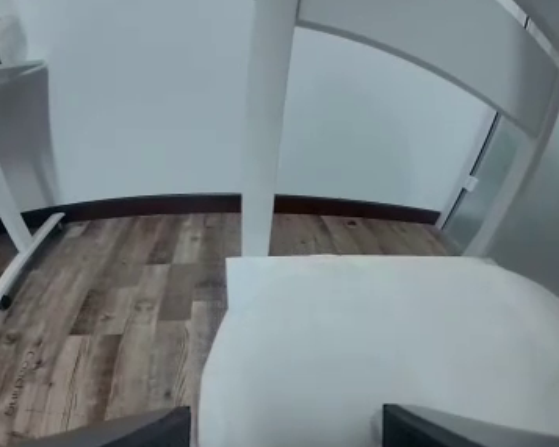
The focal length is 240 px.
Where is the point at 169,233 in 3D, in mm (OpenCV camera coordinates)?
(-506, 31, 1063)

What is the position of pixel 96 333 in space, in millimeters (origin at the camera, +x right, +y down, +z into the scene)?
(-580, 304, 578)

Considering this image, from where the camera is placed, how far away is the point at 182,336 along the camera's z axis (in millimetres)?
608

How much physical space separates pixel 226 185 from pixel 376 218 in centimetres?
88.5

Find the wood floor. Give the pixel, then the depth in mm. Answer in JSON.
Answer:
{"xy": [86, 316], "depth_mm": 628}

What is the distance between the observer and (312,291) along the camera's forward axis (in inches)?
5.14

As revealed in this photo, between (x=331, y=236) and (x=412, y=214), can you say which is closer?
(x=331, y=236)

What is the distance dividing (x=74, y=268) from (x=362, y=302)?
114.6 centimetres

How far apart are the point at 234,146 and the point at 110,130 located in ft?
1.86

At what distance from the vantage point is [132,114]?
96.2cm

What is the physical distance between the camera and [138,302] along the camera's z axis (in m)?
0.70

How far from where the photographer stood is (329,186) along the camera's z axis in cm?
128.4

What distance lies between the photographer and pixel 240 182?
3.974ft

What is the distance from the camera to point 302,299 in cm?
12.6

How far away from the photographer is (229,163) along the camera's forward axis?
1155 millimetres

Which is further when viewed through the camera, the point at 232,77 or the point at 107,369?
the point at 232,77

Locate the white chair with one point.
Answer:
(266,66)

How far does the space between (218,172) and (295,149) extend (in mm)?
380

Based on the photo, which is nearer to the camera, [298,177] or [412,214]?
[298,177]
